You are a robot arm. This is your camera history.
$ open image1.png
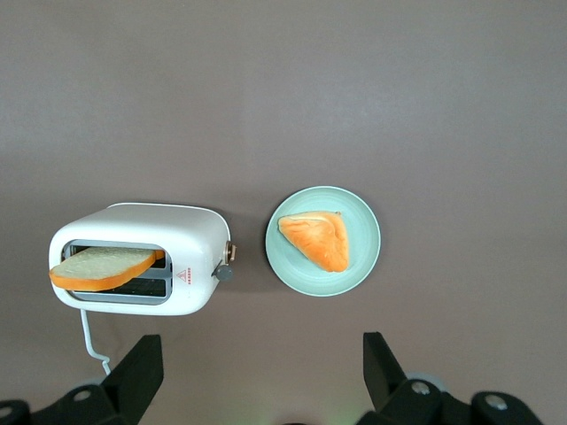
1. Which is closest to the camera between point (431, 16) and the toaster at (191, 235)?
Pretty sure it's the toaster at (191, 235).
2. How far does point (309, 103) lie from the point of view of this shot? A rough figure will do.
It's 0.58 m away.
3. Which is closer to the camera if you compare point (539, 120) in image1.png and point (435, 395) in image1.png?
Going with point (435, 395) in image1.png.
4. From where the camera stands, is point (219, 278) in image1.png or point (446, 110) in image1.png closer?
Point (219, 278) in image1.png, it seems.
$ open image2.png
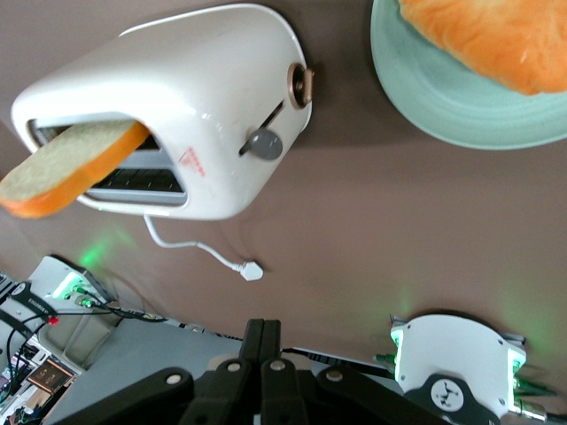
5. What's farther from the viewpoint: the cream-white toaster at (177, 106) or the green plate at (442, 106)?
I think the green plate.
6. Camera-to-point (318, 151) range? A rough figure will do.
Approximately 0.40 m.
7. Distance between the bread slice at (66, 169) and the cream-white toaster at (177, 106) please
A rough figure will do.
0.09 m or so.
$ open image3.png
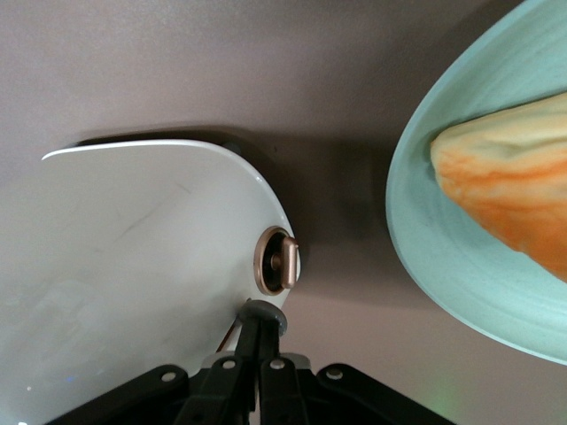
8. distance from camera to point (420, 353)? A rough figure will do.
Depth: 0.28 m.
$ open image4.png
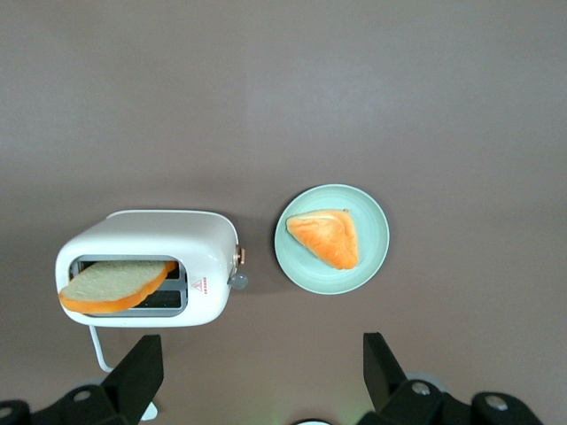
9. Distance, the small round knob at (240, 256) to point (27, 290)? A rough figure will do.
It comes to 0.40 m.
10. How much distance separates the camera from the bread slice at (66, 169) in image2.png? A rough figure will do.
It's 0.23 m away.
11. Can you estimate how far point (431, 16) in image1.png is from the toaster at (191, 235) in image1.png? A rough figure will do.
That's roughly 0.51 m.
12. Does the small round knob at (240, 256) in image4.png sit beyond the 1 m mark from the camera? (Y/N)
N
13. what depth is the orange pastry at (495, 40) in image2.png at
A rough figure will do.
0.23 m, roughly.
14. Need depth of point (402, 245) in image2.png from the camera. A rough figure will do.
0.45 m from the camera.
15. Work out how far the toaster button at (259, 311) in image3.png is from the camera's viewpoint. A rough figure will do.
Its depth is about 0.16 m.
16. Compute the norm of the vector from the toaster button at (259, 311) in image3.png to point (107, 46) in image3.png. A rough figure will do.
Best guess: 0.18 m.
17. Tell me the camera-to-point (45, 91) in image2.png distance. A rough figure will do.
0.26 m or so.
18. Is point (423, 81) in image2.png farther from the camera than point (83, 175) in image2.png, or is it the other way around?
Point (423, 81) in image2.png is the farther one.
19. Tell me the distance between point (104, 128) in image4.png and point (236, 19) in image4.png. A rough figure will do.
Looks like 0.28 m.
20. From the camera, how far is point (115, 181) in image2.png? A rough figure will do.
Maybe 0.32 m.
